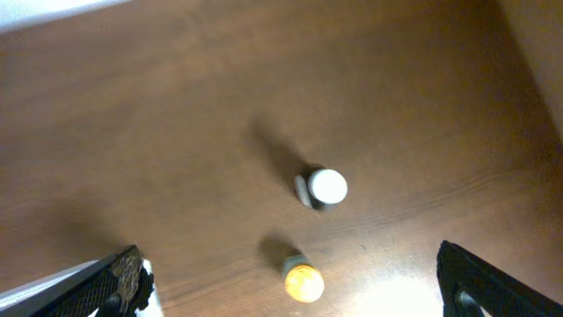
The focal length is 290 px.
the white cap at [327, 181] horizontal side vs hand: right
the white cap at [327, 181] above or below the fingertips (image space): above
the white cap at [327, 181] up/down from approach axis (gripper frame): down 0.060 m
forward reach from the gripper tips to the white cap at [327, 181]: 0.162 m
